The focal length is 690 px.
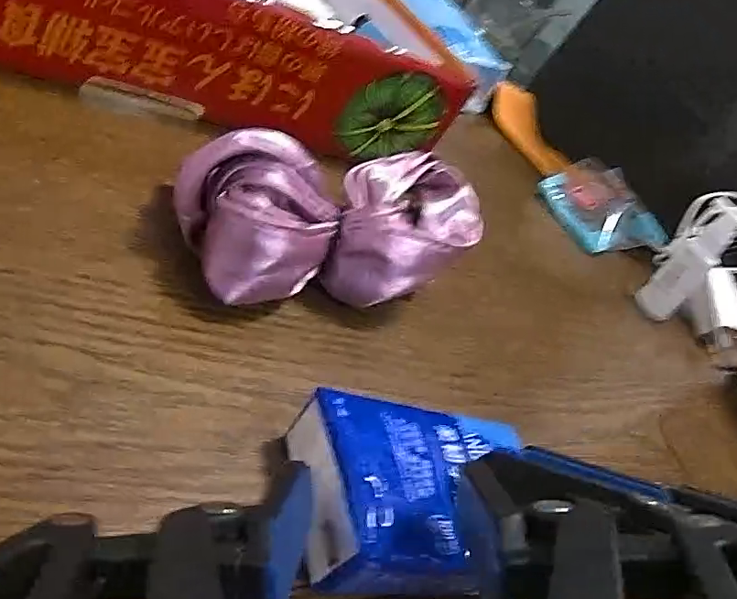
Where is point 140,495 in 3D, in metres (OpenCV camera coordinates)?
(-0.056, 0.048, 0.156)

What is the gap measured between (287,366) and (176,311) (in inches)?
1.57

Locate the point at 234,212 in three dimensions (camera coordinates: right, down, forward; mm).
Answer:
(-42, -27, 210)

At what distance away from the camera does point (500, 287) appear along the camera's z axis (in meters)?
0.352

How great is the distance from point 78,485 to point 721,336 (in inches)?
18.43

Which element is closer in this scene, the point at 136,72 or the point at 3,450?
the point at 3,450

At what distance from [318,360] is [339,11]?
333 mm

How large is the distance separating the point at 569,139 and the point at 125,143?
1.599ft

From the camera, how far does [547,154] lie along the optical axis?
0.611 meters

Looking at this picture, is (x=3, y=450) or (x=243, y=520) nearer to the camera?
(x=243, y=520)

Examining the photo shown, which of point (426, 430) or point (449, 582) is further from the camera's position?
point (426, 430)

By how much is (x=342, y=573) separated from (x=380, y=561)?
1.1 centimetres

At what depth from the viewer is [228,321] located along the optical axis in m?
0.221

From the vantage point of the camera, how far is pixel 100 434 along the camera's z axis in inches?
6.41

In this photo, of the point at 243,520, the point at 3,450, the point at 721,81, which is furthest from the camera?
the point at 721,81

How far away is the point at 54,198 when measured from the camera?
21.6cm

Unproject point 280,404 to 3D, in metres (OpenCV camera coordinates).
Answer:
(-0.027, 0.032, 0.206)

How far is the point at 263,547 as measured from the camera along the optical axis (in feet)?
0.322

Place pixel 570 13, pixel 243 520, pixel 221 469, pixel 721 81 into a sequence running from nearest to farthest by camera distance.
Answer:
pixel 243 520 < pixel 221 469 < pixel 721 81 < pixel 570 13

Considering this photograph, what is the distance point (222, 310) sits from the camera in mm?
223

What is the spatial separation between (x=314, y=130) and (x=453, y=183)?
89 millimetres

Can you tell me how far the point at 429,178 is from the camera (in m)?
0.276

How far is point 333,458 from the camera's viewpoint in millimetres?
165
